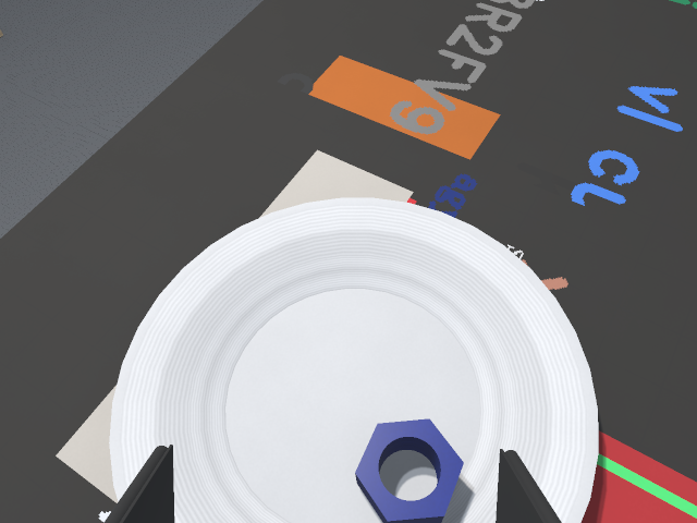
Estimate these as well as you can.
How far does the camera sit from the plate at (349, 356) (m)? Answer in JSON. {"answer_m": 0.195}
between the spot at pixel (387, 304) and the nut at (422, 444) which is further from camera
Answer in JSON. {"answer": "spot at pixel (387, 304)"}
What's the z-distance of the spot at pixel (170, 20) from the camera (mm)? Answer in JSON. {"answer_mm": 1782}
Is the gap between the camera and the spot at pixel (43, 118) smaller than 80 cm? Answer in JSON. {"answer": false}
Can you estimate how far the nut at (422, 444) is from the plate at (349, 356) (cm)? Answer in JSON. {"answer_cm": 4.1}
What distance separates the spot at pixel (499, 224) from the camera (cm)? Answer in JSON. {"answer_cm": 22.6}
